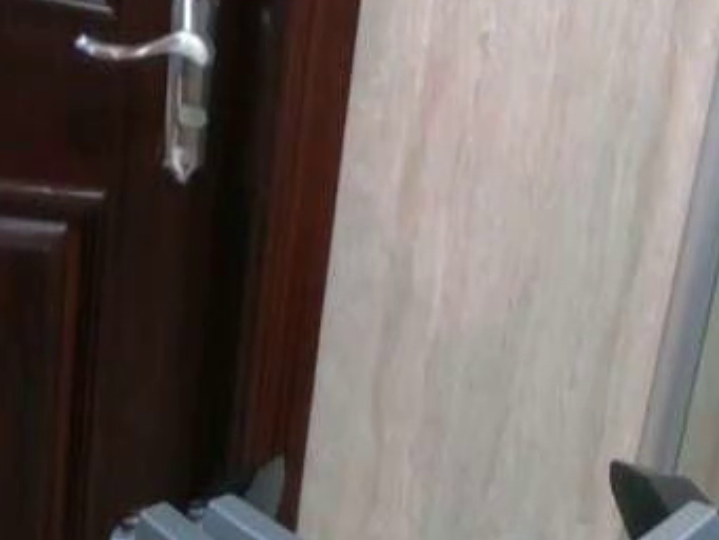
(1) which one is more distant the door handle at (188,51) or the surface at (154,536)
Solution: The door handle at (188,51)
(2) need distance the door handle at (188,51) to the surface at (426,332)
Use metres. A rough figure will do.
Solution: ~0.32 metres
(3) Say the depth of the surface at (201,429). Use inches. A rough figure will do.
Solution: ~30 inches
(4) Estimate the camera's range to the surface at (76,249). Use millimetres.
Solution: ~695 millimetres
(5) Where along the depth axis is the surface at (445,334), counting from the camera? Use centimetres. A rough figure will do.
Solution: ~75 centimetres
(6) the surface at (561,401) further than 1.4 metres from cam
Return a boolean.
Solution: False
